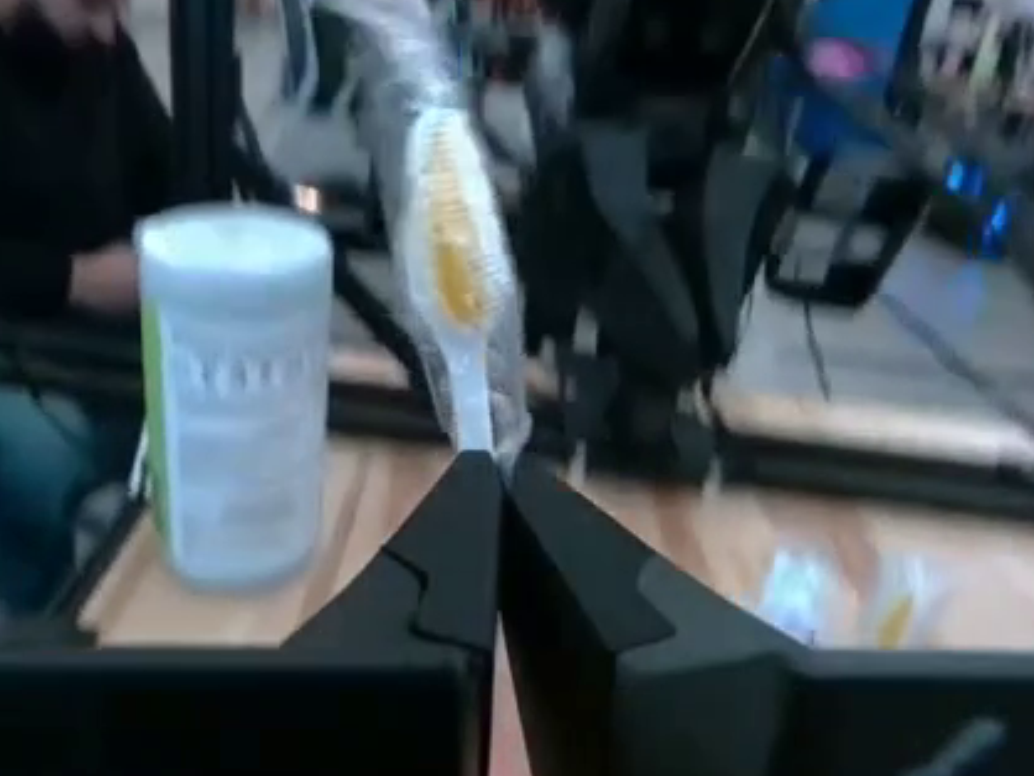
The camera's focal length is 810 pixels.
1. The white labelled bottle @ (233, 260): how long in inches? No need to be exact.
9 inches
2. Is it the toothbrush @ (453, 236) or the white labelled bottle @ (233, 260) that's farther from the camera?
the white labelled bottle
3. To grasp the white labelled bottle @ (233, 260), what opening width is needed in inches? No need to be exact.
4 inches
